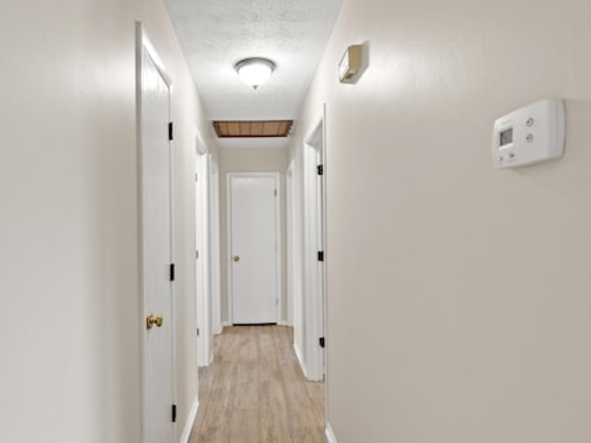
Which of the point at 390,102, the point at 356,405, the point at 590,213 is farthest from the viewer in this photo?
the point at 356,405

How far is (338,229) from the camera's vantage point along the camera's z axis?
2.61 meters

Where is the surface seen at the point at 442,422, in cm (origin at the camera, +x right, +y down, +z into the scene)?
(39, 54, 124)

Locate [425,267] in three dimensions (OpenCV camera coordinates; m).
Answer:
(0.37, 0.14, 1.36)

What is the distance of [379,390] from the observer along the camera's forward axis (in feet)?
5.93

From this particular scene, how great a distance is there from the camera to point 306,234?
405cm

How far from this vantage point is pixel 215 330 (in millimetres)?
5459

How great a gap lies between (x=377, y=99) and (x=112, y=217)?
3.66 ft

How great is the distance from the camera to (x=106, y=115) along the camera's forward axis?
1.36m

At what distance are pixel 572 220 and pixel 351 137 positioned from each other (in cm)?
161

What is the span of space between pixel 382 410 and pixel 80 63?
1575 mm

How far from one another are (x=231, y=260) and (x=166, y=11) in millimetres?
4003

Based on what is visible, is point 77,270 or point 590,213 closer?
point 590,213

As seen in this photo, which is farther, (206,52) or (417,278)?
(206,52)

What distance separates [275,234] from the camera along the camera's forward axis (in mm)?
6121

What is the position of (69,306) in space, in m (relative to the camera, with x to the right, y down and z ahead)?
(-0.55, 0.21, 1.03)

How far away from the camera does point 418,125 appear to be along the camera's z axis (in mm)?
1418

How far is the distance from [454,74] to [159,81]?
4.88ft

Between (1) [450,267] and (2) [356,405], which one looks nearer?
(1) [450,267]

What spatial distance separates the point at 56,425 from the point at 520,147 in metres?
1.10

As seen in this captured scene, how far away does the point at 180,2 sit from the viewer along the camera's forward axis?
89.3 inches

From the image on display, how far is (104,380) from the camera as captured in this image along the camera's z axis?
129 centimetres

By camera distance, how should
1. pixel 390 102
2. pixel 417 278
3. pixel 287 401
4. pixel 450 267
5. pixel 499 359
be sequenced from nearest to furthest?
pixel 499 359 < pixel 450 267 < pixel 417 278 < pixel 390 102 < pixel 287 401
